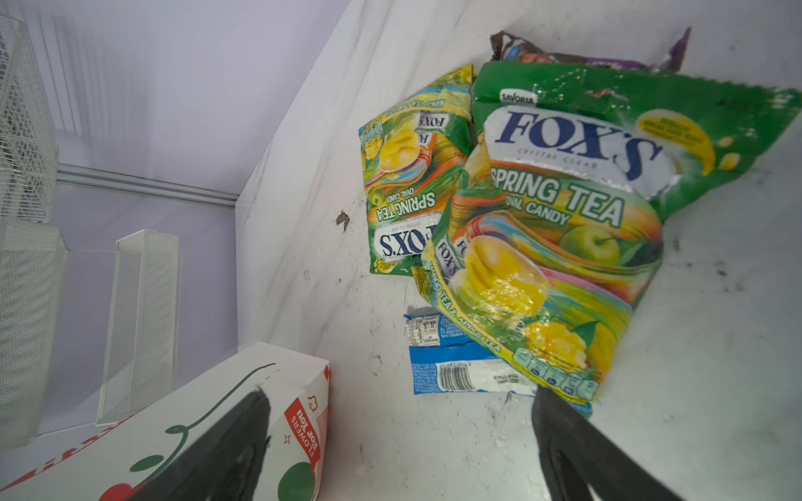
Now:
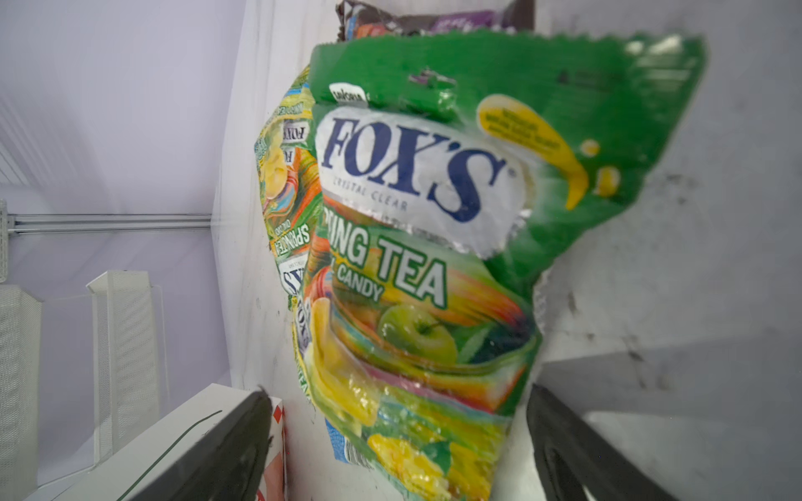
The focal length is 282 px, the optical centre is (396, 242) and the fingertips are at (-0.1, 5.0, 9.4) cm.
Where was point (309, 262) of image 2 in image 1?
[455, 214]
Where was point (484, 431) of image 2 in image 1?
[620, 316]
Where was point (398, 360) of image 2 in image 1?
[572, 264]
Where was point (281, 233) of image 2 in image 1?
[396, 200]
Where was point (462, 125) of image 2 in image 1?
[623, 125]
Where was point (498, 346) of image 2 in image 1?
[642, 257]
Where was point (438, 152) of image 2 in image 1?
[618, 137]
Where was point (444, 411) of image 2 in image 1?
[599, 299]
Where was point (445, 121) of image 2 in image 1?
[611, 122]
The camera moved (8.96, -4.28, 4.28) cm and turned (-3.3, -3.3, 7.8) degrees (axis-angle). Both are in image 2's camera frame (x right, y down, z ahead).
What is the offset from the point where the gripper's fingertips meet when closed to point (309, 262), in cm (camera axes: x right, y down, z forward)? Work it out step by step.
In image 1: (455, 214)
Lens distortion: small
Without the rotation = (455, 214) rotated by (3.3, 3.3, -7.8) degrees = (467, 188)
Shift in x = 467 - 309 = 158 px
Pixels from centre = 467 - 396 = 71 px
Depth = (focal length · move right - pixels from centre · move ahead) / shift = (282 · 8.96 - 71 · 4.28) / 158 = (2526.72 - 303.88) / 158 = 2222.84 / 158 = 14.1 cm
Right of the camera = (x - centre x) · depth / focal length = (309 - 396) · 14.1 / 282 = -4.4 cm
Down from the camera = (y - centre y) · depth / focal length = (262 - 242) · 14.1 / 282 = 1.0 cm
From the fingertips = (right, down, depth) - fingertips = (-4.4, 1.0, 14.1) - (-0.1, 5.0, 9.4) = (-4.3, -4.0, 4.7) cm
If I closed now, would that point be between the fingertips? no
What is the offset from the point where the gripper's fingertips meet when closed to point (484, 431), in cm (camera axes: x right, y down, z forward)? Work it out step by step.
In image 1: (620, 316)
Lens distortion: small
Without the rotation = (620, 316) rotated by (3.3, 3.3, -7.8) degrees = (653, 269)
Shift in x = 653 - 484 = 169 px
Pixels from centre = 653 - 396 = 257 px
Depth = (focal length · move right - pixels from centre · move ahead) / shift = (282 · 8.96 - 257 · 4.28) / 169 = (2526.72 - 1099.96) / 169 = 1426.76 / 169 = 8.4 cm
Right of the camera ≈ 2.7 cm
Down from the camera ≈ 5.3 cm
From the fingertips = (right, down, depth) - fingertips = (2.7, 5.3, 8.4) - (-0.1, 5.0, 9.4) = (2.8, 0.3, -1.0) cm
If I closed now, would that point be between the fingertips? maybe
